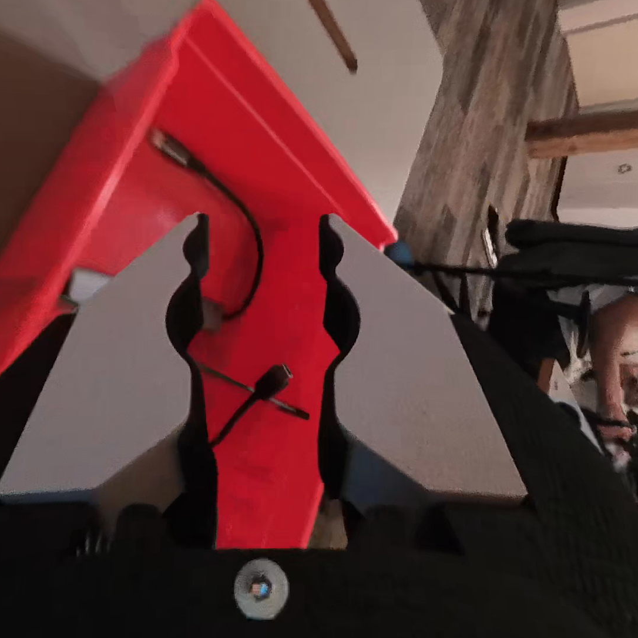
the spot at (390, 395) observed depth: 8 centimeters
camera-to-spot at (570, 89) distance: 425 centimeters
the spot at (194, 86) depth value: 24 centimeters
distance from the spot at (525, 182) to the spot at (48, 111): 372 centimeters
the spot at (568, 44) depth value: 398 centimeters
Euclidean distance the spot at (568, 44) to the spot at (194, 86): 484 centimeters
